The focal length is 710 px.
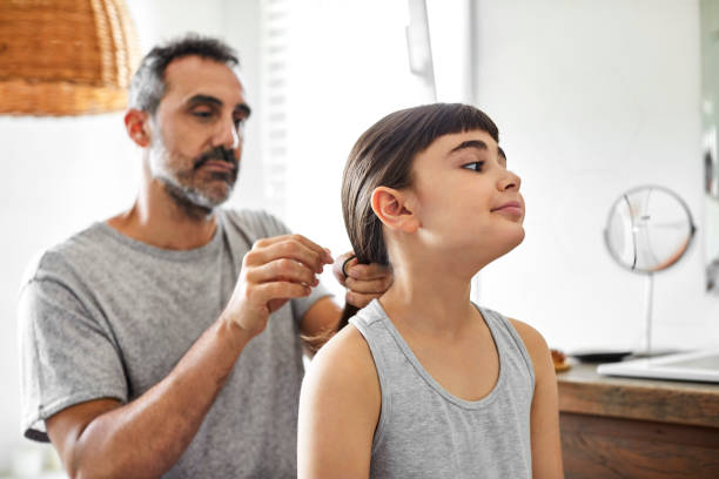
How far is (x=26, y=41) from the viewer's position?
1234mm

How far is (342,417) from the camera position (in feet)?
2.53

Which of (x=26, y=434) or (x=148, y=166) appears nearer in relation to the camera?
(x=26, y=434)

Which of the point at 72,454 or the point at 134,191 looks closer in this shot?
the point at 72,454

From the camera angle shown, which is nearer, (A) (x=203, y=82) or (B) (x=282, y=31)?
(A) (x=203, y=82)

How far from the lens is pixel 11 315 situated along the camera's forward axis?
2.27m

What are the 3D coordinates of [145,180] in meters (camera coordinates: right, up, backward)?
(-0.46, 0.13, -1.50)

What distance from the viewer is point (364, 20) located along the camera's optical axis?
6.66 ft

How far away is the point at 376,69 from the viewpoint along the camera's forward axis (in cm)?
195

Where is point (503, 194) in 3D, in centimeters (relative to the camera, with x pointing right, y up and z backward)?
(17, 5, -82)

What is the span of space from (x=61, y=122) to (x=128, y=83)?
1.16 m

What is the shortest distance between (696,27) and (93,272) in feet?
4.58

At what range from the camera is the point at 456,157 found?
33.2 inches

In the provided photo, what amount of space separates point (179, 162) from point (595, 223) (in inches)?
39.3

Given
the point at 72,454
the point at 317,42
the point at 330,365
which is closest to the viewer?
the point at 330,365

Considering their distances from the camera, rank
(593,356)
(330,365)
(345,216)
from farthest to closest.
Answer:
(593,356), (345,216), (330,365)

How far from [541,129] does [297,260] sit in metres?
1.03

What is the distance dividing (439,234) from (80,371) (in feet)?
2.31

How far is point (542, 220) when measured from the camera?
5.90ft

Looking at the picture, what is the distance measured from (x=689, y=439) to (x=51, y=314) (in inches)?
42.8

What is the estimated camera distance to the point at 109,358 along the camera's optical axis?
1234 mm

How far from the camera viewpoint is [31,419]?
120 cm

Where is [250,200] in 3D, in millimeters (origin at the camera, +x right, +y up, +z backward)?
(-396, 143, -2576)
